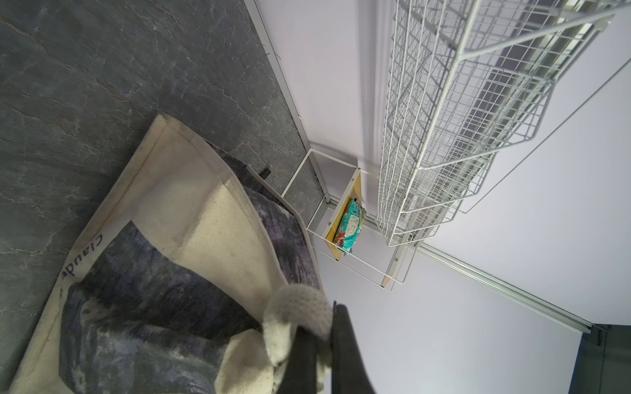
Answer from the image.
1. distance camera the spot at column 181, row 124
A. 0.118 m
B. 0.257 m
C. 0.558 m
B.
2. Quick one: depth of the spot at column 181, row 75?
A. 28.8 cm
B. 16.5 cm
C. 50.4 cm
A.
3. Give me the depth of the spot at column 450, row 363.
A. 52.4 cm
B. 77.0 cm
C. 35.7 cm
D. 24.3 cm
B.
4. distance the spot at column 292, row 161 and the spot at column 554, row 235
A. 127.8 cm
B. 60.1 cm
B.
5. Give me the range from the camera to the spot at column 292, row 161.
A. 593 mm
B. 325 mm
A.
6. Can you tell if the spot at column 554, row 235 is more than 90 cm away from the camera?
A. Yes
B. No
B.
